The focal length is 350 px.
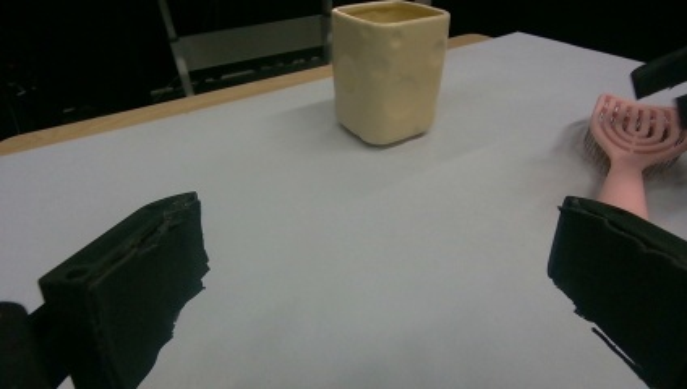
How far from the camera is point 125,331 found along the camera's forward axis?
6.0 cm

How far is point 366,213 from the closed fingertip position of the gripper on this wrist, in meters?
0.15

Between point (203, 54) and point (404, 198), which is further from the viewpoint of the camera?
point (203, 54)

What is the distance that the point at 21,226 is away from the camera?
0.852 feet

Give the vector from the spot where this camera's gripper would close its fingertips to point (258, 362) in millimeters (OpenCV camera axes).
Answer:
(-53, 78, 65)

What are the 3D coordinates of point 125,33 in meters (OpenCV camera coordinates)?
(-0.848, -0.630, 1.358)

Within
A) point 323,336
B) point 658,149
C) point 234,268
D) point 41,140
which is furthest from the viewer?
point 41,140

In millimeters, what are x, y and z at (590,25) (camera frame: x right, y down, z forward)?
(762, -524, 1075)

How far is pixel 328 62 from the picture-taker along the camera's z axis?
1.81m

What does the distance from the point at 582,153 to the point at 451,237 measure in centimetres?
18.4

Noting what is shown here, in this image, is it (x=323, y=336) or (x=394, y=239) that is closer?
(x=323, y=336)

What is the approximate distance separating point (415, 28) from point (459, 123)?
0.13 m

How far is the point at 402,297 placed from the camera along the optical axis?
0.21 metres

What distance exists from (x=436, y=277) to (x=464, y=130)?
19.9 cm

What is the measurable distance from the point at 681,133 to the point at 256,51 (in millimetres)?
1692

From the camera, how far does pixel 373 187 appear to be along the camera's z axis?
291 mm

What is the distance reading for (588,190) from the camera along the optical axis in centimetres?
28.4

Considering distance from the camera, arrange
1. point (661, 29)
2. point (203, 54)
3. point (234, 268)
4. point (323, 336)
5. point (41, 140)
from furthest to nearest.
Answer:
1. point (203, 54)
2. point (661, 29)
3. point (41, 140)
4. point (234, 268)
5. point (323, 336)

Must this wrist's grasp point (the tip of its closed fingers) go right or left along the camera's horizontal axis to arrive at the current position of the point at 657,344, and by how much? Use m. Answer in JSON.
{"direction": "right", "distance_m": 0.048}

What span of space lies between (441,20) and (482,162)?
0.415ft

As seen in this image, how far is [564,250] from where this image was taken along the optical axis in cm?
8.4

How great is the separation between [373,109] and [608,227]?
25.2 centimetres

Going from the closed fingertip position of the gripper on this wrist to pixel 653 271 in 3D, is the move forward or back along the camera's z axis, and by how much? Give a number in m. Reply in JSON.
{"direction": "back", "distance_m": 0.050}

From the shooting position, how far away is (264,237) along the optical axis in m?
0.25

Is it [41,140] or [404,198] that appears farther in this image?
[41,140]

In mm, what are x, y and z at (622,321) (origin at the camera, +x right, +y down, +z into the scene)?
(57, 26, 71)

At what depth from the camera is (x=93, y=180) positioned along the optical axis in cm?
30.3
